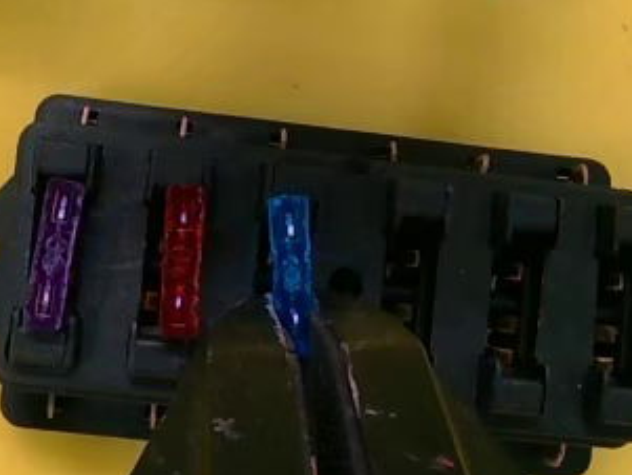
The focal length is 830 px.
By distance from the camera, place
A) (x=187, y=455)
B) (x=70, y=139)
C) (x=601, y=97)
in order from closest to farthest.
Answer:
1. (x=187, y=455)
2. (x=70, y=139)
3. (x=601, y=97)

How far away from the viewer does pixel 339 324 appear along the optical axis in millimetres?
89

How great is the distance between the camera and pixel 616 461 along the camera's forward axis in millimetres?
137

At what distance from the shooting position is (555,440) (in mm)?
119

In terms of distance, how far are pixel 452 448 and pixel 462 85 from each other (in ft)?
0.276

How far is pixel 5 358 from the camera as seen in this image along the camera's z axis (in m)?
0.106

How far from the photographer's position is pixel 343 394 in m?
0.073

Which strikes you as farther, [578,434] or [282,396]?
[578,434]

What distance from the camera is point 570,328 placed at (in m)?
0.120

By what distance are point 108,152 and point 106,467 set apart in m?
0.048

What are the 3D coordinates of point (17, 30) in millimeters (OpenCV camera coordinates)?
(-47, -33, 124)

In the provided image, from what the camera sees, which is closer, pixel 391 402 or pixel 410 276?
pixel 391 402

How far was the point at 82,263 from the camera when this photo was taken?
0.109 meters

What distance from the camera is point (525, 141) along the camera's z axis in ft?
0.460

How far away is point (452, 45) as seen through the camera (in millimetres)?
140

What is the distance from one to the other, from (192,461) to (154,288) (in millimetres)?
50

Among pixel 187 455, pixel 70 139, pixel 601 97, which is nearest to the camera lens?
pixel 187 455

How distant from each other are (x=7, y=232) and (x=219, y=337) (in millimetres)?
49

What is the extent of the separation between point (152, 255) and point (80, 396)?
0.072ft

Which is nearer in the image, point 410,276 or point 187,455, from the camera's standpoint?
point 187,455

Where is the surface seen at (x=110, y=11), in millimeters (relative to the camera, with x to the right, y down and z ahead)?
(-33, -36, 128)

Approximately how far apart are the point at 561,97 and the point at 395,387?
3.36 inches

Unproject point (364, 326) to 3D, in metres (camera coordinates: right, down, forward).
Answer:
(0.005, 0.010, 0.088)
